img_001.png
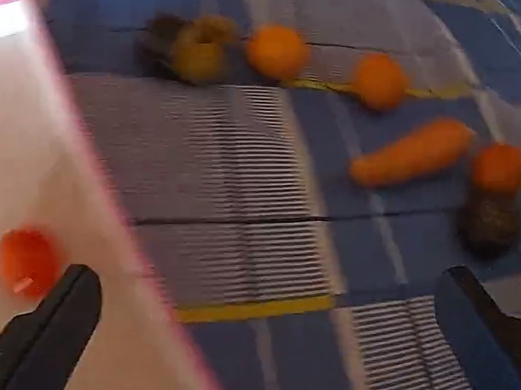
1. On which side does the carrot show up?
Right.
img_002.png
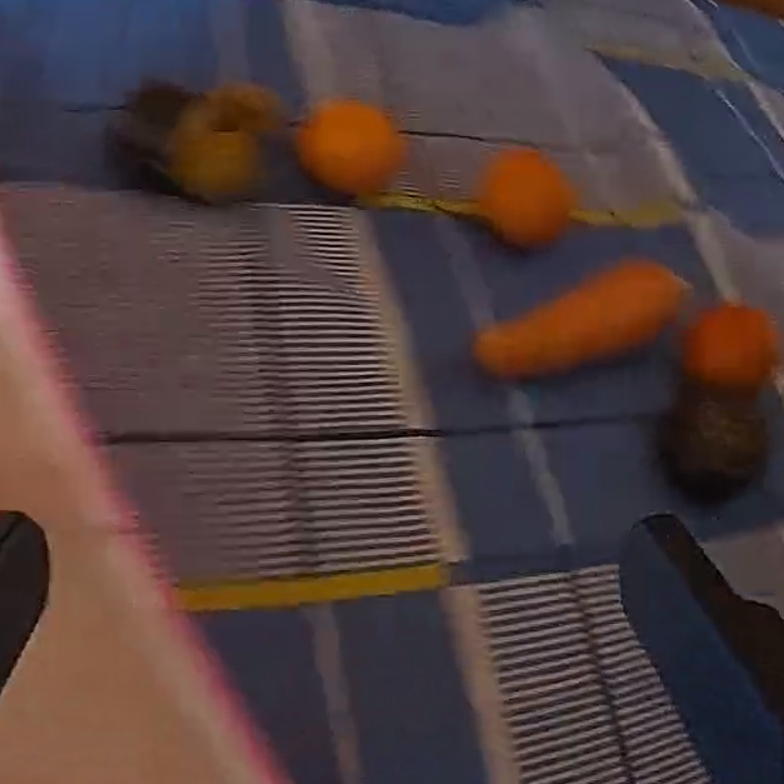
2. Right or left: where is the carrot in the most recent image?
Right.
